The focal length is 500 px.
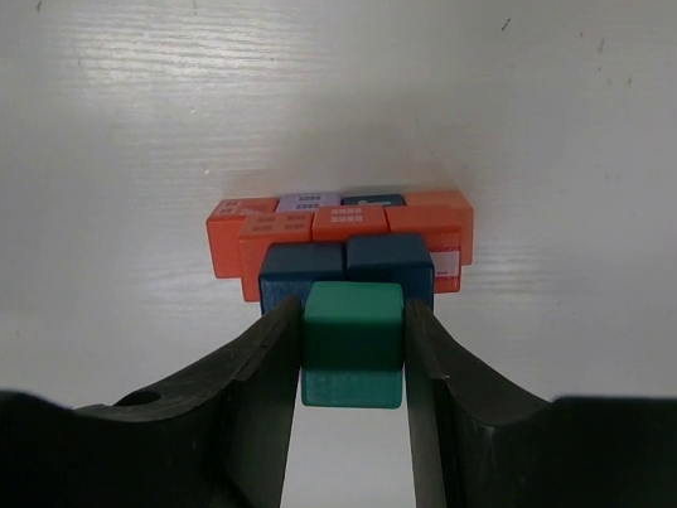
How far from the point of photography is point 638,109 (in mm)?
229

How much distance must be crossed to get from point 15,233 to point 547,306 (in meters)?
0.283

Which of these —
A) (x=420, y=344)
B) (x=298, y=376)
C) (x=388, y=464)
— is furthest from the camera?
(x=388, y=464)

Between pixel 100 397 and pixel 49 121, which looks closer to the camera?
pixel 49 121

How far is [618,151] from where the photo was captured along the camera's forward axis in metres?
0.237

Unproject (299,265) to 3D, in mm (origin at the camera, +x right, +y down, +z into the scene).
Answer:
(-13, 4, 175)

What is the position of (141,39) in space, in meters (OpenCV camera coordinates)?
(-0.086, -0.095, 0.221)

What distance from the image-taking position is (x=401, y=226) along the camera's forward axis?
195 mm

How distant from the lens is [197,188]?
0.812 ft

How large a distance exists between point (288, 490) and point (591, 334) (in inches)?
8.48

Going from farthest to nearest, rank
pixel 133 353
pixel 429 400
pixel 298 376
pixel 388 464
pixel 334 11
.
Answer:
pixel 388 464 → pixel 133 353 → pixel 334 11 → pixel 298 376 → pixel 429 400

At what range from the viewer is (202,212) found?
9.94 inches

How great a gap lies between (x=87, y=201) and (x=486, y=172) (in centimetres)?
19.8

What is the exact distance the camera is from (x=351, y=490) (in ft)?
1.073

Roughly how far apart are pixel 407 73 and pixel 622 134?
0.366ft

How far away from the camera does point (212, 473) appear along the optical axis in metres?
0.067

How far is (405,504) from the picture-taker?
0.332 m

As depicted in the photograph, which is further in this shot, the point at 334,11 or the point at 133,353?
the point at 133,353

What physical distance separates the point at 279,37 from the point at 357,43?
35 millimetres

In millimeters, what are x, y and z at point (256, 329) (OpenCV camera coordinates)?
(-19, 17, 115)

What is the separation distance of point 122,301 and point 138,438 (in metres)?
0.245

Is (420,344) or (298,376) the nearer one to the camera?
(420,344)

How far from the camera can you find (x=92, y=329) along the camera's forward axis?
0.279 metres
